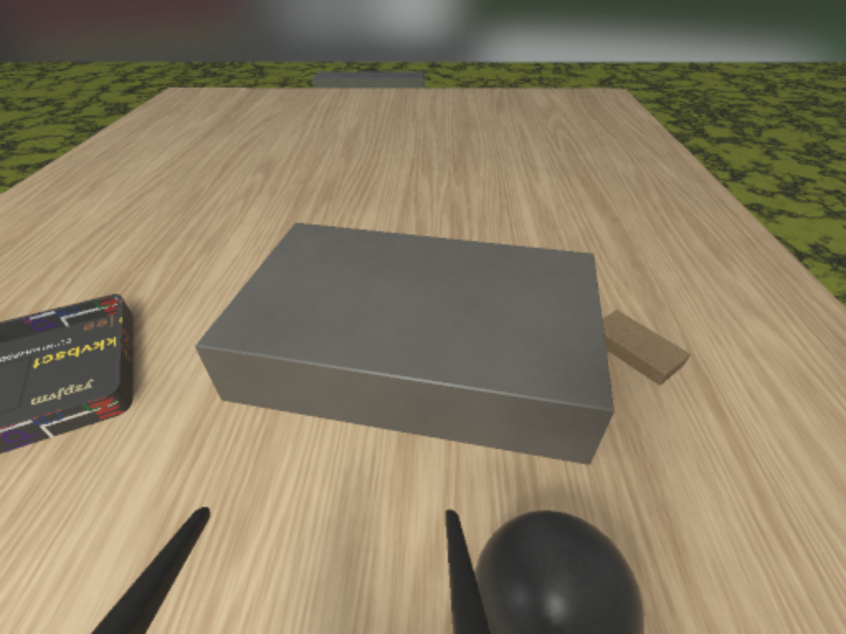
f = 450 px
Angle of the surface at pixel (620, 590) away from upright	55°
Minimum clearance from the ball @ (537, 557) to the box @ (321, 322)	0.045 meters
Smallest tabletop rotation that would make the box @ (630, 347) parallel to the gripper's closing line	53°
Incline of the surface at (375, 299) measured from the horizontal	0°
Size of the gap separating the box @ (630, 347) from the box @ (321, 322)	0.004 meters
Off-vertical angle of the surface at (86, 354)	90°
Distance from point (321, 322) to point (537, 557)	0.150 meters
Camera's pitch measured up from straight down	48°
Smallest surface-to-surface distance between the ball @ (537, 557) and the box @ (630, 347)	0.121 meters
